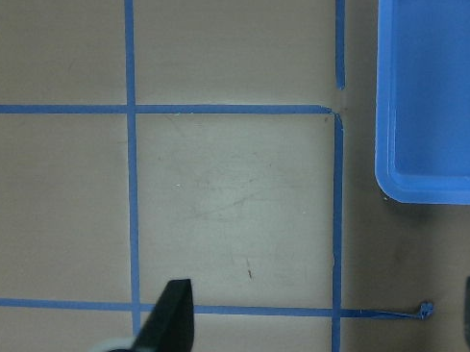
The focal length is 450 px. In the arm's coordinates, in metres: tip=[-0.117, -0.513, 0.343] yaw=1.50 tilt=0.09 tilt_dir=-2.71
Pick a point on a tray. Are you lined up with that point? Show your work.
Tray: pixel (448, 25)
Going straight down, the gripper lands at: (323, 161)
Error right in the image: about 0.141 m
Error up in the image: about 0.150 m
Image right, in the arm's axes = (cos(yaw), sin(yaw)) = (cos(1.50), sin(1.50)) = (0.071, 0.997)
Image up, in the arm's axes = (-sin(yaw), cos(yaw)) = (-0.997, 0.071)
Move = error right * image right + error up * image up = 0.141 * (0.071, 0.997) + 0.150 * (-0.997, 0.071) = (-0.140, 0.151) m
Target = tip + move = (-0.117, -0.513) + (-0.140, 0.151) = (-0.257, -0.362) m
Distance to move = sqrt((-0.140)^2 + 0.151^2) = 0.206 m
Lined up (within 0.02 m)? 0.206 >= 0.02, so no
